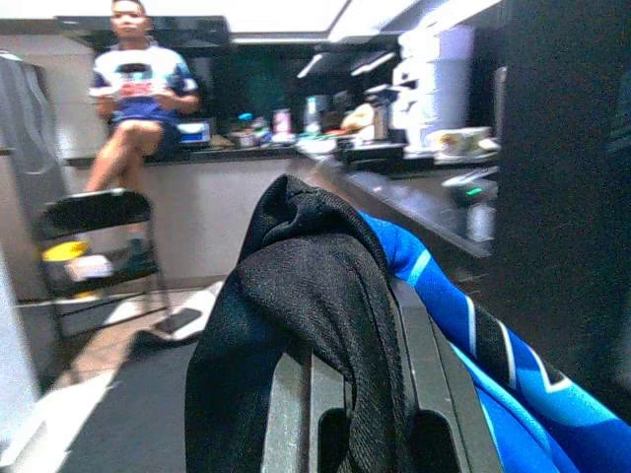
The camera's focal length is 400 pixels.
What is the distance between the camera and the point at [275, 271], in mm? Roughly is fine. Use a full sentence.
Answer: In this image, the depth of the point at [275, 271] is roughly 87 millimetres.
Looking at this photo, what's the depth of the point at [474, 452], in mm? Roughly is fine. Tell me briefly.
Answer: The depth at the point at [474, 452] is 63 millimetres.
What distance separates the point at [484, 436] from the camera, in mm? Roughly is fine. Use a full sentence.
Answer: Along the camera's viewing axis, the point at [484, 436] is 64 millimetres out.
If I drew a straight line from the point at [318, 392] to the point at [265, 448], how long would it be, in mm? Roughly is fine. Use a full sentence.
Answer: A string stretched from the point at [318, 392] to the point at [265, 448] would measure 12 millimetres.
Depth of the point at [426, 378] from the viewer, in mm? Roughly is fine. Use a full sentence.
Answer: The camera is separated from the point at [426, 378] by 71 millimetres.
